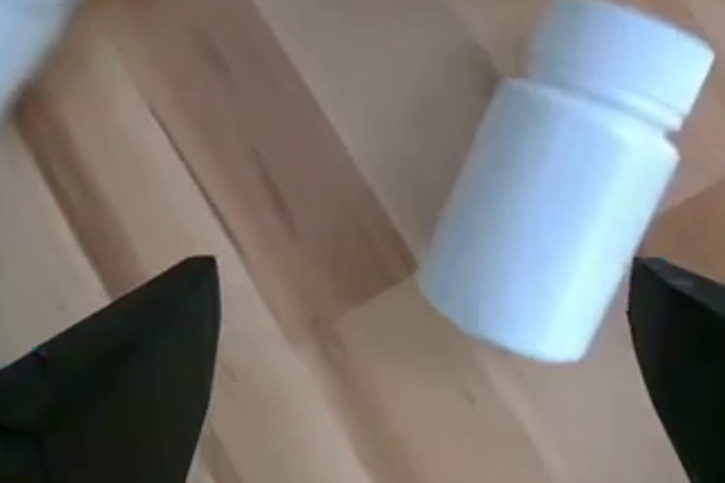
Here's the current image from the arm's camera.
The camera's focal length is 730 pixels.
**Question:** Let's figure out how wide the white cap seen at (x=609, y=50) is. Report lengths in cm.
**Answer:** 1.6 cm

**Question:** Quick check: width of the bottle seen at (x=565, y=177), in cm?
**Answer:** 3.9 cm

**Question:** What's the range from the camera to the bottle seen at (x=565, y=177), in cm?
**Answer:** 14.2 cm

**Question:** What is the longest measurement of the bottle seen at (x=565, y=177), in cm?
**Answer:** 7.0 cm

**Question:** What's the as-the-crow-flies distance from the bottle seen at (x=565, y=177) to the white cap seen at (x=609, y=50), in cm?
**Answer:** 2.6 cm

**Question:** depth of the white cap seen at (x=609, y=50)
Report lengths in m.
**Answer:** 0.139 m

